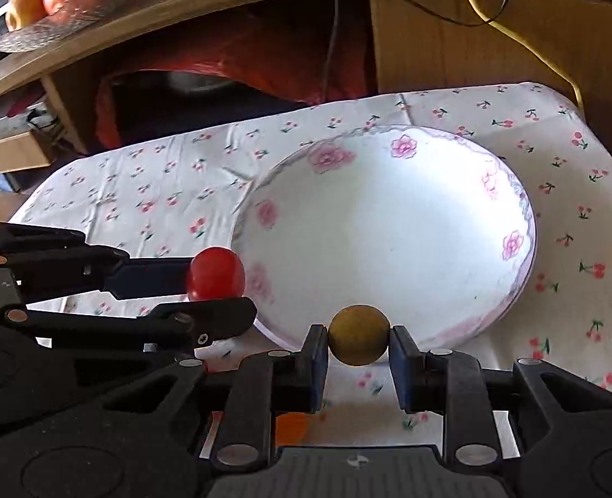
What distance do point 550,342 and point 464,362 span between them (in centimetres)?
13.7

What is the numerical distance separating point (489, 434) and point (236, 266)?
0.148 metres

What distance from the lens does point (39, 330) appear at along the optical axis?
0.345ft

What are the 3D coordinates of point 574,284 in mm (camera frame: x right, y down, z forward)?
(158, 23, 203)

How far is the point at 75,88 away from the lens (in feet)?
1.478

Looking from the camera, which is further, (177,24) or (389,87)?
(177,24)

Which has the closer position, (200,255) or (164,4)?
(200,255)

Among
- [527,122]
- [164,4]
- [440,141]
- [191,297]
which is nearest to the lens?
[191,297]

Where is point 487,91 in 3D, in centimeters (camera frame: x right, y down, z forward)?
(16.1, -14.4, 32.2)

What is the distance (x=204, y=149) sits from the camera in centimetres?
36.4

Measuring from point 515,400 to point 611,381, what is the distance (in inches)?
5.62

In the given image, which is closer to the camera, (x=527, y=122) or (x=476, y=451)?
(x=476, y=451)

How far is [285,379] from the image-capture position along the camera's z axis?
9.7 cm

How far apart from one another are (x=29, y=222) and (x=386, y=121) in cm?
38.6

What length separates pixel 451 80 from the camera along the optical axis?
348mm

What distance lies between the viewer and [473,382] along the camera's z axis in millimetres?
79

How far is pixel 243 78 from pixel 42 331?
0.375m

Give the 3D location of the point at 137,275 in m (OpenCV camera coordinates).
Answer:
(-0.078, 0.012, 0.177)

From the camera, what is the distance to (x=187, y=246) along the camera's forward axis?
0.995 ft

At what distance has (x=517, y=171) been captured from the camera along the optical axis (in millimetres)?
270

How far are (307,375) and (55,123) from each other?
1.789ft

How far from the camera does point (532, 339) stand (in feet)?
0.634

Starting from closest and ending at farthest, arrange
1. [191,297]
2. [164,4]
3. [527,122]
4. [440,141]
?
[191,297], [440,141], [527,122], [164,4]
